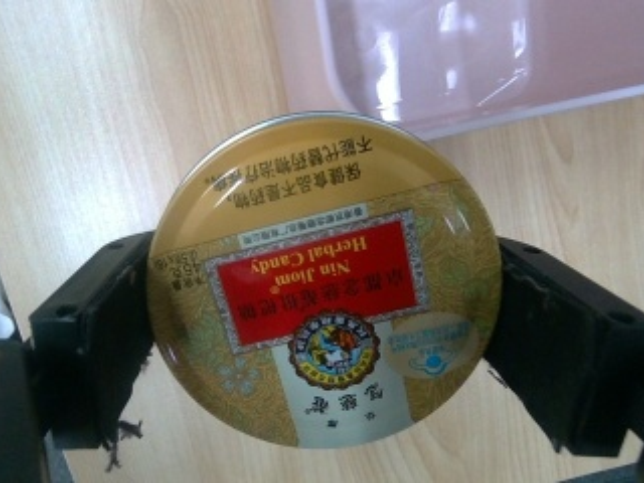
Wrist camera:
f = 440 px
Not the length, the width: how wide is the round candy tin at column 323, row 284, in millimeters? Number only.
67

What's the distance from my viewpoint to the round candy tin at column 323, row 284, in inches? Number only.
3.2

